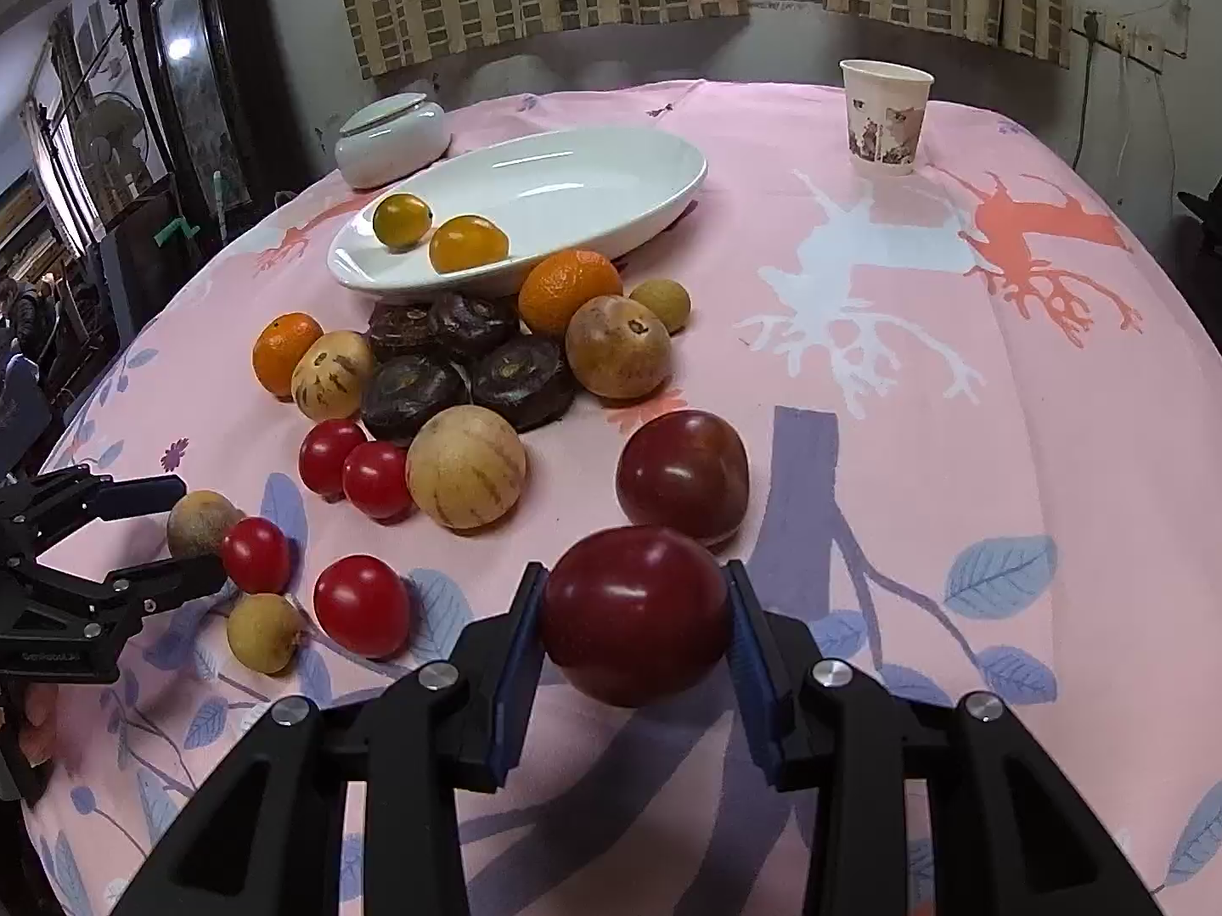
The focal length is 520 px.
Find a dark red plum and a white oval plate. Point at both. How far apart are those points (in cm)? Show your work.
Dark red plum: pixel (636, 611), depth: about 9.4 cm
White oval plate: pixel (636, 188), depth: about 33.2 cm
Gap across the image: about 20.9 cm
Depth gap = 33.2 - 9.4 = 23.8 cm
Total distance = sqrt(gap across the image^2 + depth gap^2) = sqrt(20.9^2 + 23.8^2) = 31.7 cm
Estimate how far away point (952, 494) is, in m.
0.15
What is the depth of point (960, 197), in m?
0.29
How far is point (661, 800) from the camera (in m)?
0.11
